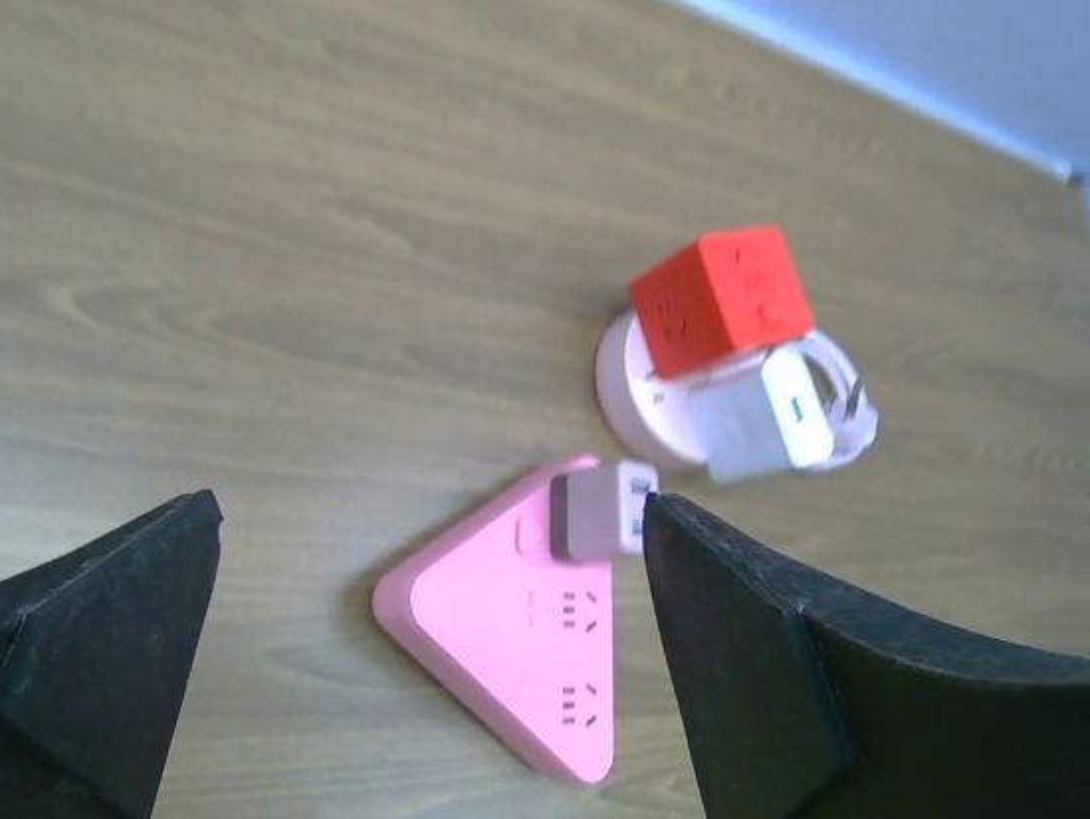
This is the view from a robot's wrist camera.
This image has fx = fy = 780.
Input: Were the photo printed and hung upside down on a wall, which of the white plug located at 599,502 or the red cube located at 722,298 would be seen nearer the floor? Return JSON.
Output: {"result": "the red cube"}
Input: Swinging the camera right or left would put the red cube located at 722,298 closer to the centre of view. Which is it? Return JSON.
Output: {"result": "right"}
